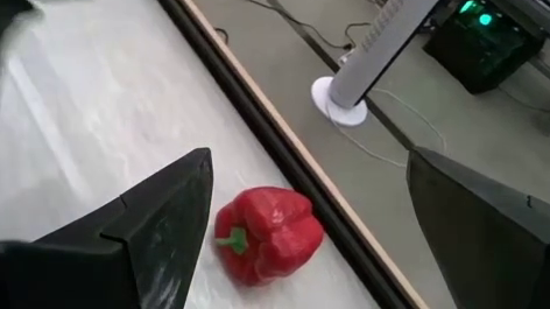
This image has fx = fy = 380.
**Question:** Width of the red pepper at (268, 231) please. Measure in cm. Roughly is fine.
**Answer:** 8 cm

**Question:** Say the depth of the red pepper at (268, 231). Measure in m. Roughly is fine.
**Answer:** 0.28 m

